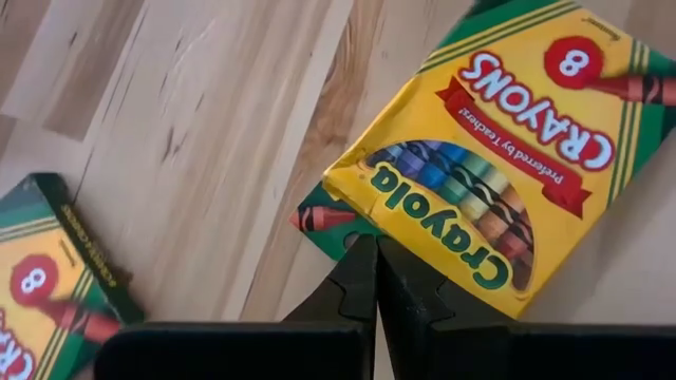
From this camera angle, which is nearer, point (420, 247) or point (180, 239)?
point (420, 247)

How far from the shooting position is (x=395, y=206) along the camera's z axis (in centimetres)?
10.7

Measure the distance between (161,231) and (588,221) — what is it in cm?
14.4

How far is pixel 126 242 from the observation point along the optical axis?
0.129 metres

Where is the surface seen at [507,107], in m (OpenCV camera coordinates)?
(0.052, -0.027, 0.106)

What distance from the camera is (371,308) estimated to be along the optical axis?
62 mm

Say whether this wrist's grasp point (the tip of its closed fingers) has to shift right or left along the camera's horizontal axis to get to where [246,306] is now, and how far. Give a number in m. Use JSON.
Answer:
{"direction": "left", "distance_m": 0.043}

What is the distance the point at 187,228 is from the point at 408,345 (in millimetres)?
94

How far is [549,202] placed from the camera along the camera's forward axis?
0.333 ft

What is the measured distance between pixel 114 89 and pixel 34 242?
0.214 ft

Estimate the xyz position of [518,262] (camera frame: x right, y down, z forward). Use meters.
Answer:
(0.053, 0.021, 0.101)

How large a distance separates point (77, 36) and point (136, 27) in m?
0.027

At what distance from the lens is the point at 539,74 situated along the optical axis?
10.6cm

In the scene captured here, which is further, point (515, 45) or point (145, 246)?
point (145, 246)

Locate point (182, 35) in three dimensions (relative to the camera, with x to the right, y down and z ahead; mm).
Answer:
(-65, -65, 140)

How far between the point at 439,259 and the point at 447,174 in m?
0.026

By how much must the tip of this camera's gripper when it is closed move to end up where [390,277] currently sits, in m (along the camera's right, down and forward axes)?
(0.001, 0.000, -0.030)

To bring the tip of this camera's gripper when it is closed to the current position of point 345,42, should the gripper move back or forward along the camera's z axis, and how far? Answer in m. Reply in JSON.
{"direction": "forward", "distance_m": 0.022}

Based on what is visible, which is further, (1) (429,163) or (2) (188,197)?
(2) (188,197)

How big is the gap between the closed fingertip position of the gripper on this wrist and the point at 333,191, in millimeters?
23

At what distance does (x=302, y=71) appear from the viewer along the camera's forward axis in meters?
0.132

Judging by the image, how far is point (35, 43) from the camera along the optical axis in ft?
0.482

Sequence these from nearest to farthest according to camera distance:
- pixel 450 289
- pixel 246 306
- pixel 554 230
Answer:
pixel 450 289 < pixel 554 230 < pixel 246 306

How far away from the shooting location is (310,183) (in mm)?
125

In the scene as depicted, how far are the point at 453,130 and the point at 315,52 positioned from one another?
0.062 metres

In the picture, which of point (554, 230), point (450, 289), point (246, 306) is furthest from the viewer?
point (246, 306)

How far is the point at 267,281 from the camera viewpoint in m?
0.121
